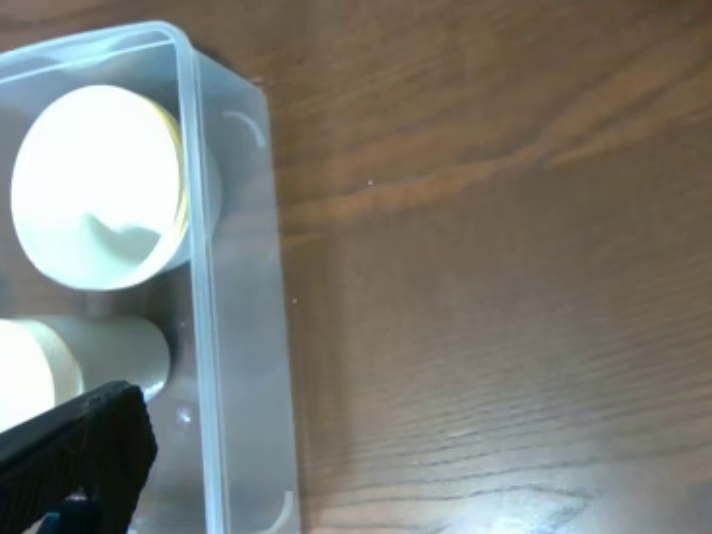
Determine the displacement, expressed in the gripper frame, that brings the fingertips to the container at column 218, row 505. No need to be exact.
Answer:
left 11 cm; down 18 cm; forward 14 cm
